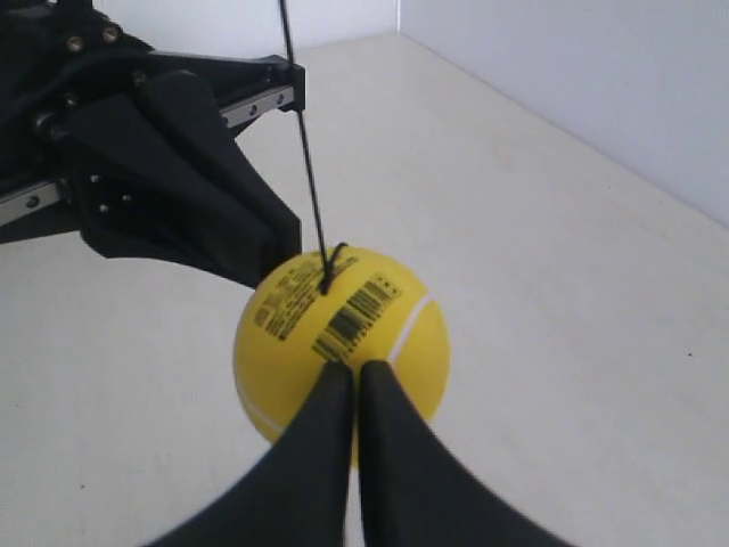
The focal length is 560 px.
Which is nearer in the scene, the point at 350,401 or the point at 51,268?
the point at 350,401

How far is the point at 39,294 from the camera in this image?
445 millimetres

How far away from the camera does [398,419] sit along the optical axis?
90 millimetres

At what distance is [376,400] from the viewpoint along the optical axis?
9.6cm

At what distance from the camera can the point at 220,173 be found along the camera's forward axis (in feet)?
0.556

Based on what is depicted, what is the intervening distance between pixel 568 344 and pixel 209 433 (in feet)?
0.807

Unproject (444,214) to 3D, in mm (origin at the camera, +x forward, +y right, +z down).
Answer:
(522, 76, -35)

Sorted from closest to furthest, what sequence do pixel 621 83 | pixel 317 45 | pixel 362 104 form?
pixel 621 83 → pixel 362 104 → pixel 317 45

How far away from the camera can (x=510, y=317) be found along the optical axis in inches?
16.33

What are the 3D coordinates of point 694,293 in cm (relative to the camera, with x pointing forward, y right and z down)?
(43.2, 25.2, 3.1)

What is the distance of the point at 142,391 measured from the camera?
1.205 ft

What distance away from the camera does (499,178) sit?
0.574 meters

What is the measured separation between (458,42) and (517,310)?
476 mm

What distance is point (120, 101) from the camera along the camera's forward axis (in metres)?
0.180

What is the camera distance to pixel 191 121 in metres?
0.177

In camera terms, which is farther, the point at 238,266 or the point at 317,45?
the point at 317,45

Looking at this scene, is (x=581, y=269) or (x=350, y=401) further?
(x=581, y=269)

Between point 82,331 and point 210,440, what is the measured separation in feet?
0.480

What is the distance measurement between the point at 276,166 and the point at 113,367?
28.3cm

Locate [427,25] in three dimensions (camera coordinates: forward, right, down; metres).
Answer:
(0.821, 0.094, -0.329)

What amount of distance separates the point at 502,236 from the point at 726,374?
19.3 centimetres

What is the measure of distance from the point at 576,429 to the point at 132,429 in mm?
269

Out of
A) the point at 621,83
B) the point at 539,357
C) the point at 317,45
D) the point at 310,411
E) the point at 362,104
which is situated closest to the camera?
the point at 310,411
